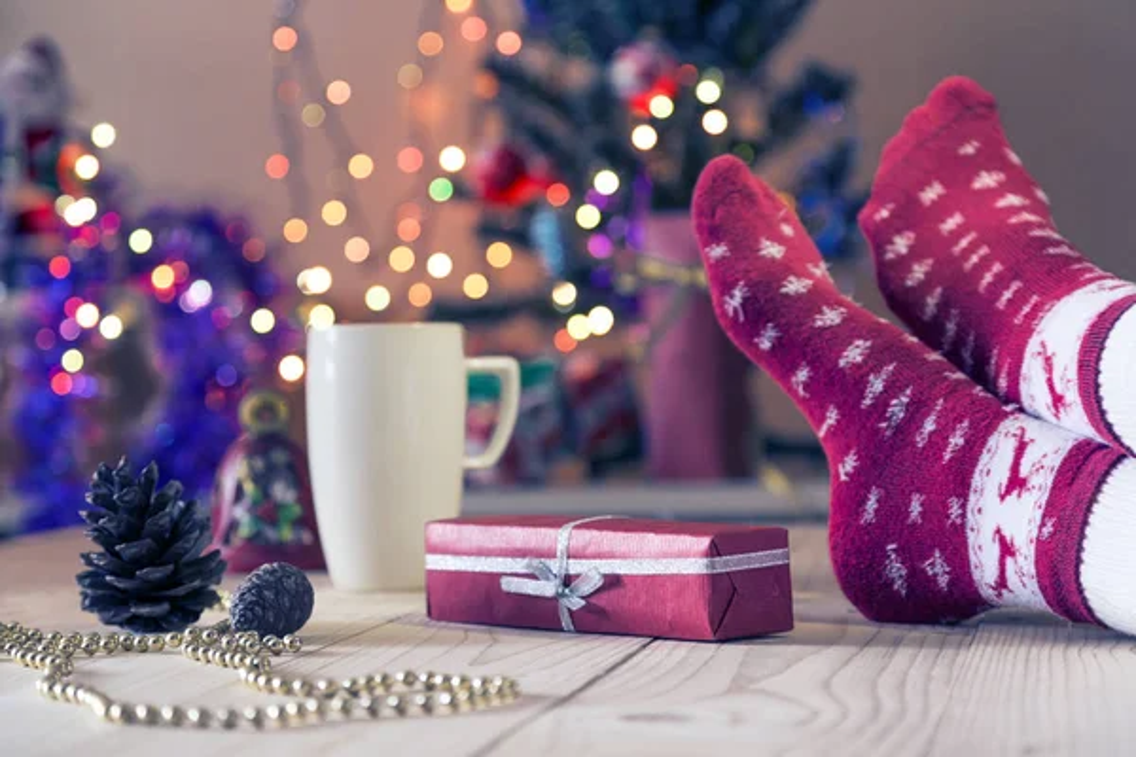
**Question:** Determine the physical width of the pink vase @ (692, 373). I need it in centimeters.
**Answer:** That'd be about 8.4 centimeters.

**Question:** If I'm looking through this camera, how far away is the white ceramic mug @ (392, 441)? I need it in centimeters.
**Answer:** Looks like 104.5 centimeters.

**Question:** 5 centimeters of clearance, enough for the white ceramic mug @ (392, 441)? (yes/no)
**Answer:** No

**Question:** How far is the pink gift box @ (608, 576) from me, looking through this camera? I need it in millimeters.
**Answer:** 921 millimeters, roughly.

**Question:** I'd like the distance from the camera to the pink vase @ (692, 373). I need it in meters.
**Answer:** Its depth is about 1.836 meters.

